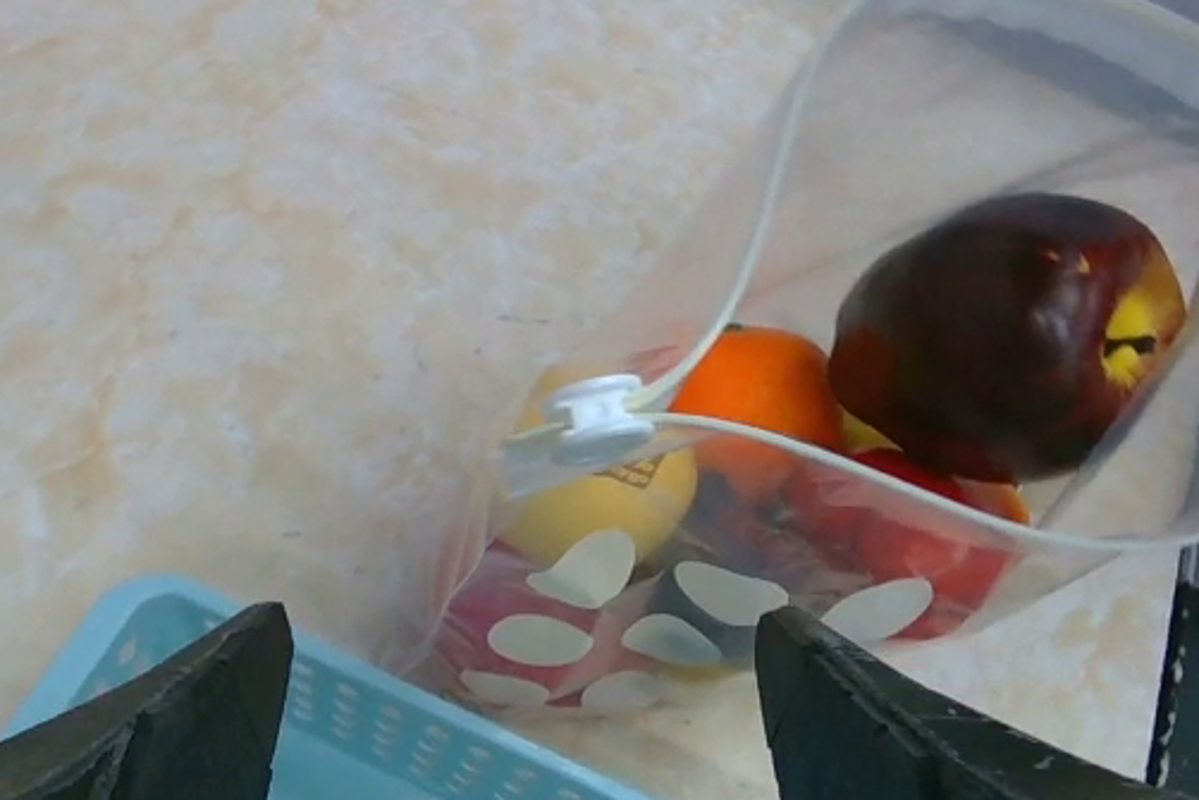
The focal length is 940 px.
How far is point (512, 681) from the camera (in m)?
0.30
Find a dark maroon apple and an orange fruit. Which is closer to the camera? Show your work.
Dark maroon apple: at (997, 337), depth ≈ 22.5 cm
Orange fruit: at (758, 378), depth ≈ 26.7 cm
Comparison: 22.5 < 26.7
Closer to the camera: dark maroon apple
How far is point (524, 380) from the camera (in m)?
0.43
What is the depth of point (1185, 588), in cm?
43.4
